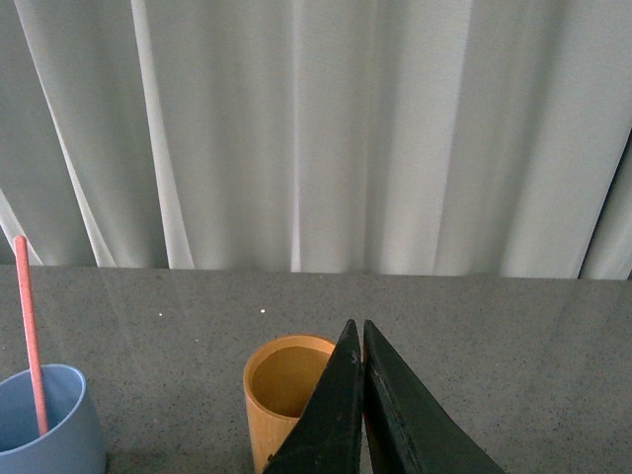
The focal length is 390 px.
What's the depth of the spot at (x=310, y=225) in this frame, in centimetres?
59.8 cm.
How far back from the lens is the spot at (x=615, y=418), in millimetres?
405 mm.
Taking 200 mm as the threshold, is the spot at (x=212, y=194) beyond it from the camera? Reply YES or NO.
YES.
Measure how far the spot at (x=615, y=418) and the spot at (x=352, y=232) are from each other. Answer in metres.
0.387 m.
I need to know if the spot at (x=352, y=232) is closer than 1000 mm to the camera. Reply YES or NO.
YES.
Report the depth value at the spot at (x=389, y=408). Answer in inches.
2.7 in.
